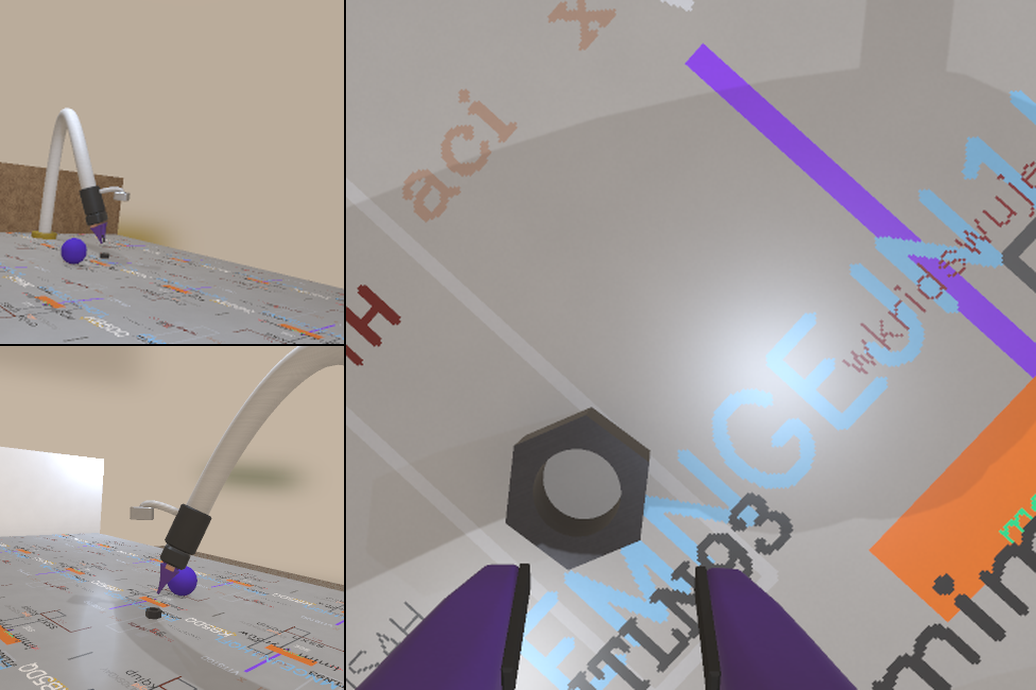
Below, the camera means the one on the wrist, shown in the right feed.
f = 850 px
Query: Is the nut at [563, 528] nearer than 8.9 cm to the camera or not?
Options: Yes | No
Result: No
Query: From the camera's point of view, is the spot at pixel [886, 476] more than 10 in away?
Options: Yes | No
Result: No
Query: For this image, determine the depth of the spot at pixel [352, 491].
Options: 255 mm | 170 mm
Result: 170 mm
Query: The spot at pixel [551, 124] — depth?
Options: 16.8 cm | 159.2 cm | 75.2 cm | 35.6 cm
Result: 16.8 cm
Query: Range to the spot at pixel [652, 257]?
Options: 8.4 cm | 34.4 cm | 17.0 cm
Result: 17.0 cm
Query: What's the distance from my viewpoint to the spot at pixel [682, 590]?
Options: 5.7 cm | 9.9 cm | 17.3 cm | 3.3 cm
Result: 17.3 cm
